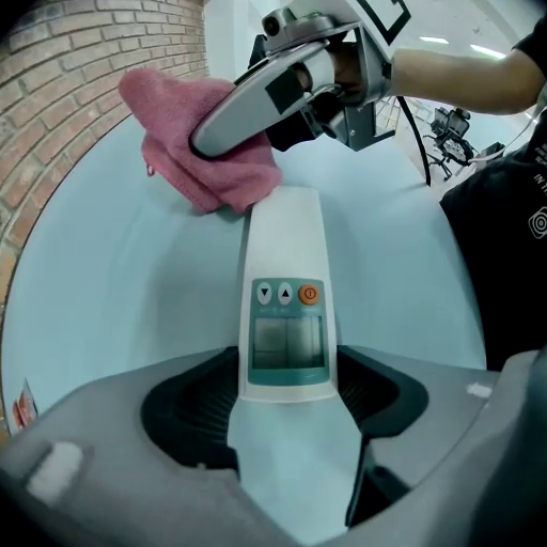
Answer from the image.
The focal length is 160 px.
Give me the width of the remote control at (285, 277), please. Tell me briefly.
Approximately 0.058 metres.
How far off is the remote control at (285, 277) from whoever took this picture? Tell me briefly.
Roughly 0.106 metres from the viewpoint.
